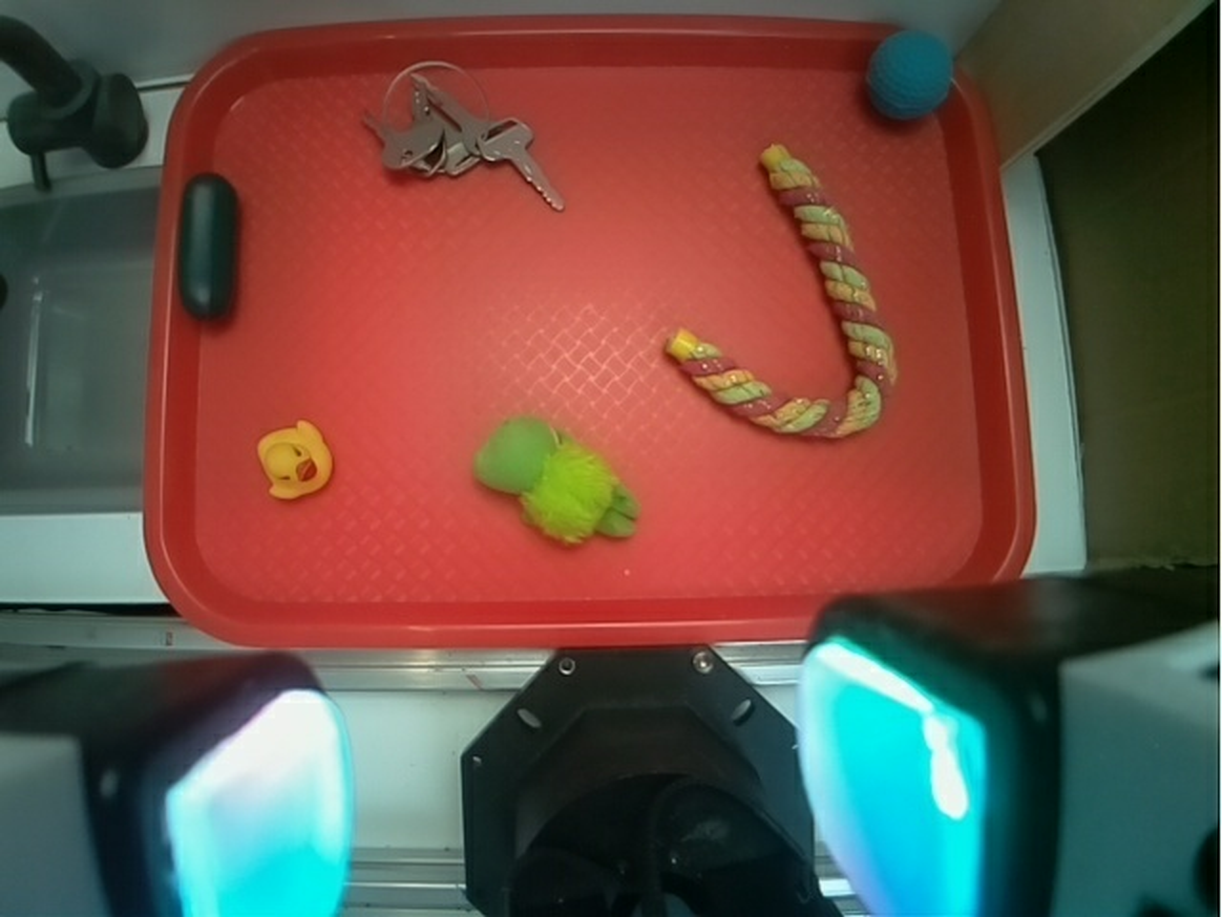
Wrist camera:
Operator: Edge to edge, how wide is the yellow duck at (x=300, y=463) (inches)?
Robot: 1.2
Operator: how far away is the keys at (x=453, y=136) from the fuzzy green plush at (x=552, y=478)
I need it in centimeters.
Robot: 17.0
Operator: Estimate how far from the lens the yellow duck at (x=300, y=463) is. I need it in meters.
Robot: 0.277
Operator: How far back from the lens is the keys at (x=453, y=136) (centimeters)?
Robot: 29.2
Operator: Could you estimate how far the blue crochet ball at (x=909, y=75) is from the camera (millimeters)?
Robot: 275
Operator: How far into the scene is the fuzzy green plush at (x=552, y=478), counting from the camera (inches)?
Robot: 10.4
